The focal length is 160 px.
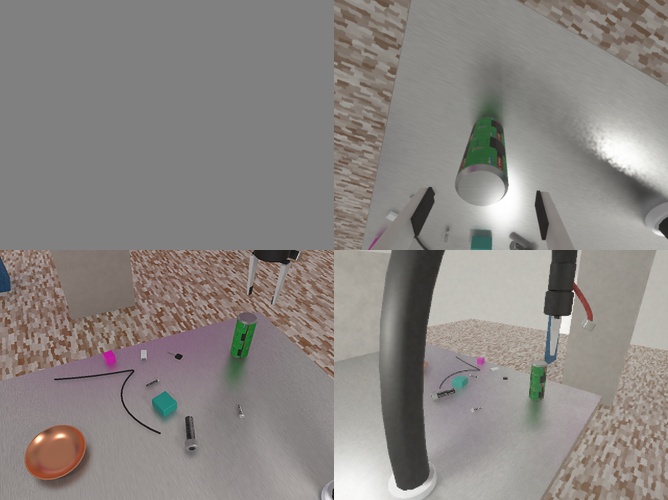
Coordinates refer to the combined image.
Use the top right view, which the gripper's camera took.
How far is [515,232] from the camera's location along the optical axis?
1.270 feet

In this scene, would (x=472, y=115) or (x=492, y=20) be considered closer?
(x=492, y=20)

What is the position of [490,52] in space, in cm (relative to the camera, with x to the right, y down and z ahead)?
(-1.5, -10.4, 23.3)

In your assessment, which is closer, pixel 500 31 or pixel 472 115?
pixel 500 31

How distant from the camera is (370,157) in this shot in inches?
50.89

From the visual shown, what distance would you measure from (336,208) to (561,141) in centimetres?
213.9

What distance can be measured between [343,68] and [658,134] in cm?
152.1

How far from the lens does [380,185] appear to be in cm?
32.2

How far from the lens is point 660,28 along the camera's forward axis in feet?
3.244

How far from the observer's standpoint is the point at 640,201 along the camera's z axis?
0.358 meters

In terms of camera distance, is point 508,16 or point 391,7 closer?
point 508,16

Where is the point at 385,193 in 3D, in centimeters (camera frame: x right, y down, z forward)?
(-23.4, 13.9, 33.1)

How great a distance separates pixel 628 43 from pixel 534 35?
3.780 ft

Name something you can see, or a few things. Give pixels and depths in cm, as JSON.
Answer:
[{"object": "block", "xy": [482, 242], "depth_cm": 37.6}, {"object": "can", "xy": [483, 165], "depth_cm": 15.1}, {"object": "bolt", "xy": [446, 234], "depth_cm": 37.4}]

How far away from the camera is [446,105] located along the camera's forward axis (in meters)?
0.262

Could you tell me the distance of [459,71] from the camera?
0.242m

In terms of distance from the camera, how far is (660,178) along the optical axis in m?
0.333

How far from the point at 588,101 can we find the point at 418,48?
0.268 metres
